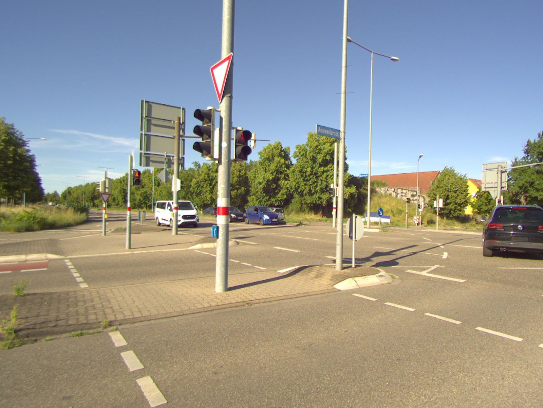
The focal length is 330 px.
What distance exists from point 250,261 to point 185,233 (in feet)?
29.7

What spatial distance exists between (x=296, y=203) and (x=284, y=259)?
42.8 m

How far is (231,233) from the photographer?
17.9 m

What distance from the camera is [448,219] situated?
1739 inches

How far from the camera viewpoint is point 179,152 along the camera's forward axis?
1888 centimetres

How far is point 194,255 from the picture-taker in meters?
10.4

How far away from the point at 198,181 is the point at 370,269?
69.0 m

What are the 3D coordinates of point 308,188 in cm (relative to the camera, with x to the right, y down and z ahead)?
(519, -208, 4646)

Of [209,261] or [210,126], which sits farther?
[209,261]

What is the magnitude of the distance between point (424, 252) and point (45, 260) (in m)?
11.6

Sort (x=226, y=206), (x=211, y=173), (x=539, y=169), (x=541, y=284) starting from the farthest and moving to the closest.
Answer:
1. (x=211, y=173)
2. (x=539, y=169)
3. (x=541, y=284)
4. (x=226, y=206)

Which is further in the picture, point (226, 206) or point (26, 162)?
point (26, 162)

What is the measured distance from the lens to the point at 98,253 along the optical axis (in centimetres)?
1102

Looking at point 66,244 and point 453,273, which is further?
point 66,244

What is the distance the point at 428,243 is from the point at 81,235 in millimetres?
15903

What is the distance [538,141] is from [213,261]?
55.0 m

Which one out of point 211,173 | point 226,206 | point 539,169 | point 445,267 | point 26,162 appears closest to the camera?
point 226,206

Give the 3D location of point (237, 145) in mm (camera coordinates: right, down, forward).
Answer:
(-612, -1026, 6073)

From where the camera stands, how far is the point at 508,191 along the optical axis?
49.8m

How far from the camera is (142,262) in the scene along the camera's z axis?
917cm

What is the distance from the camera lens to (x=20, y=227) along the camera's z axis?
2095 cm

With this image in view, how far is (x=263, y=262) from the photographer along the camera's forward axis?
909 centimetres

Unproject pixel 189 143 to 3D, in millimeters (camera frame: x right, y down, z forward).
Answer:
(-1426, -1013, 5871)
